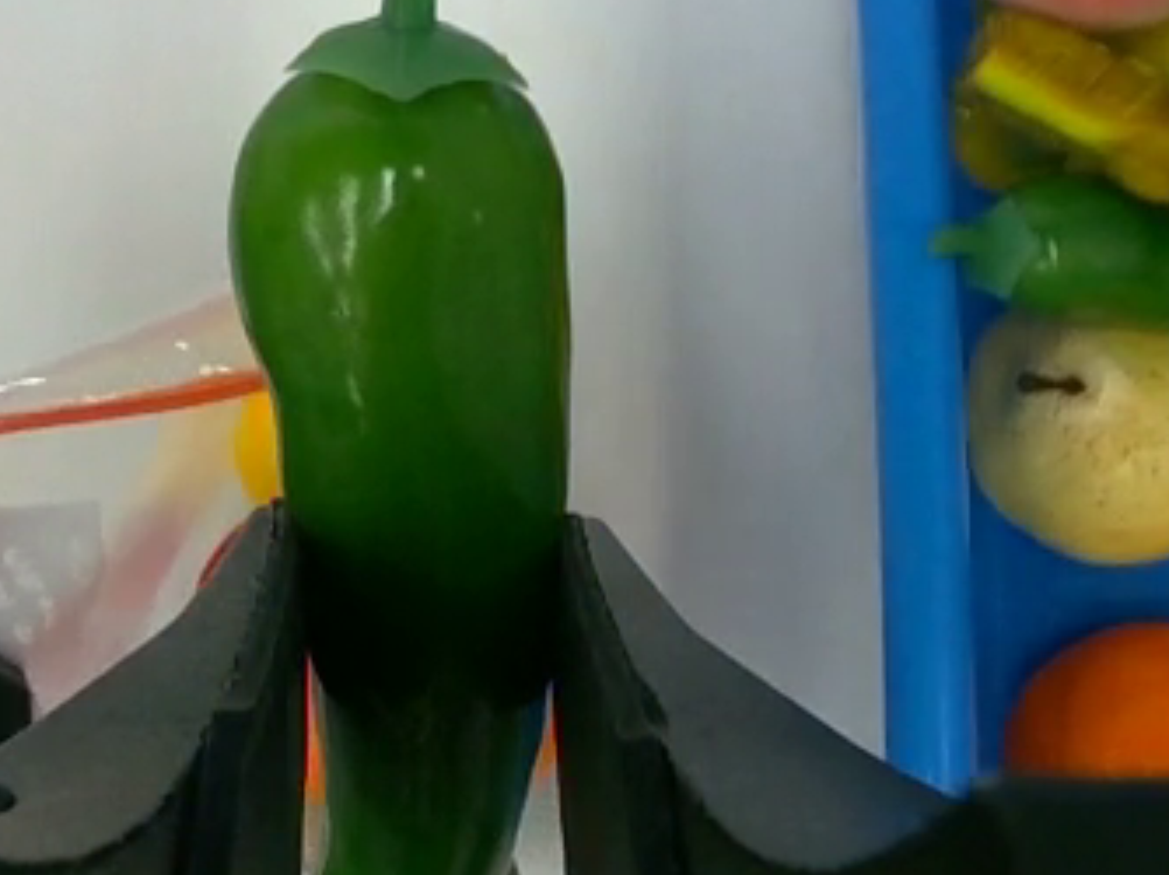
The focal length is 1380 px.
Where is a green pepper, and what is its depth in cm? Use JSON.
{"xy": [393, 208], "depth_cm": 11.6}
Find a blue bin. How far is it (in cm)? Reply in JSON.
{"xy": [946, 586], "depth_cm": 28.4}
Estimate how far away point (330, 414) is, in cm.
12.6
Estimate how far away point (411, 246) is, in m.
0.117
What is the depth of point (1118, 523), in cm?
32.9
